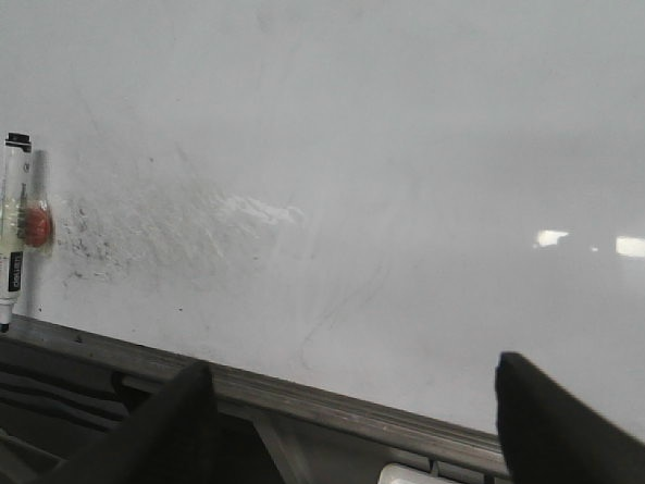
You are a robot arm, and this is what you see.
(1) From the camera, how far is the marker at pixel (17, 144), in mm?
Solution: The depth is 368 mm.
(2) What two moves in the plane perpendicular to the gripper's axis would put the TCP in line with the marker, in mm?
Solution: Translate 225 mm to the left and 10 mm up.
